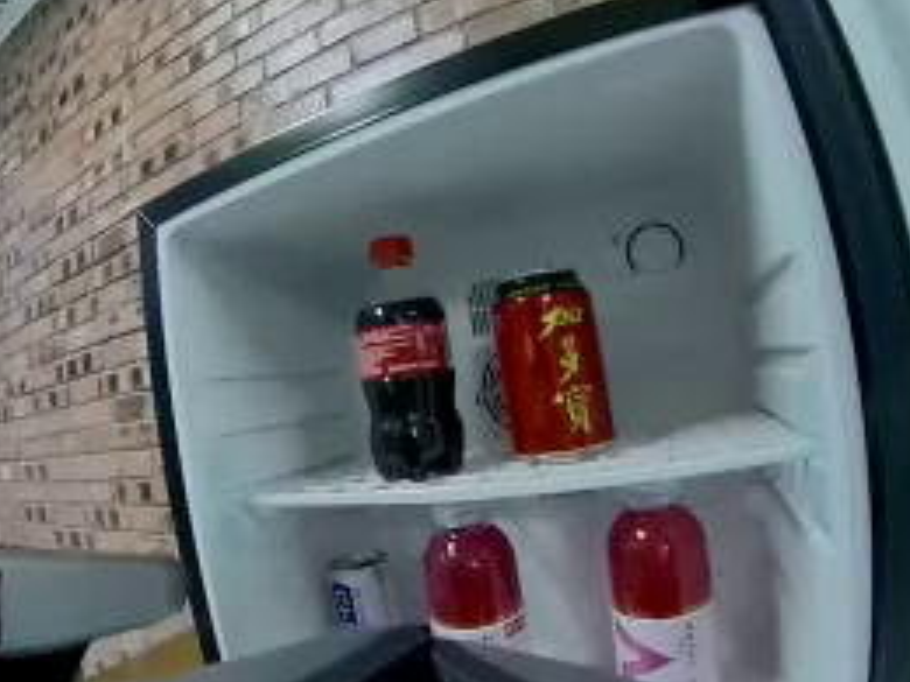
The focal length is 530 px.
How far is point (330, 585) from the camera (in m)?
0.399
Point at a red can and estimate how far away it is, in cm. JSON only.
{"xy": [551, 334], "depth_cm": 31.6}
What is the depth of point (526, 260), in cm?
44.6
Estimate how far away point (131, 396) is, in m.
0.982
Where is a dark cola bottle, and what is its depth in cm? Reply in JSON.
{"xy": [418, 438], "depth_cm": 32.7}
